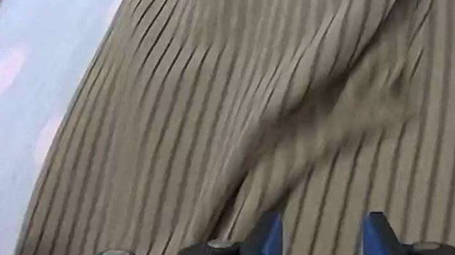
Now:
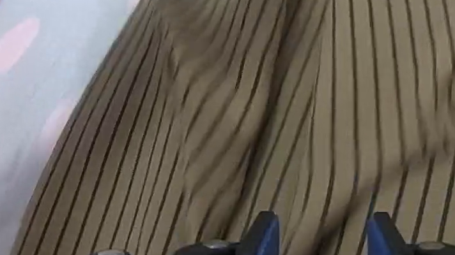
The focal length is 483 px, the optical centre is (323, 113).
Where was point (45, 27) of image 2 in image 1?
[32, 52]
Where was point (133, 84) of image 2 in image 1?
[108, 98]
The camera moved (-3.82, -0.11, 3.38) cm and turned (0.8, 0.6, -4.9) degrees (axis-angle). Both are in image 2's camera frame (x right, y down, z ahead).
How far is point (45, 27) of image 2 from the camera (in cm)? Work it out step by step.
Same point in image 1: (32, 52)
Lens distortion: too large to triangulate
Estimated depth ≈ 40.8 cm
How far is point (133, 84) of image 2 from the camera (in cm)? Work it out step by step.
Same point in image 1: (108, 98)
Lens distortion: too large to triangulate
Estimated depth ≈ 30.6 cm
